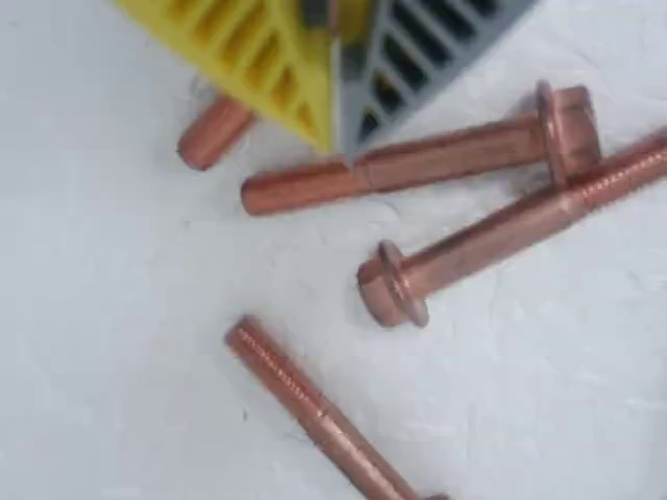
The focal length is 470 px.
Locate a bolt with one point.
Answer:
(417, 160)

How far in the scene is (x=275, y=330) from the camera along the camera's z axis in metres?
0.176

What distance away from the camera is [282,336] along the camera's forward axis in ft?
0.578
